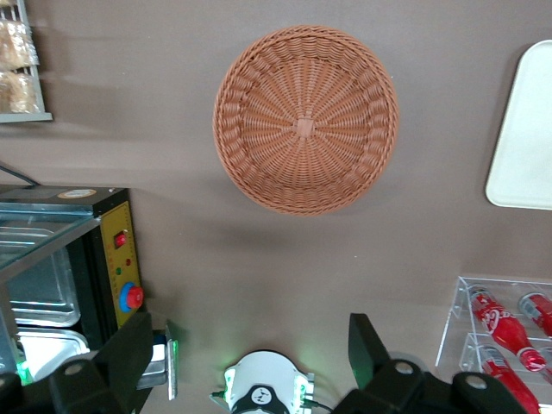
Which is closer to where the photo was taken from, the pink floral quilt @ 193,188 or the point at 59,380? not found
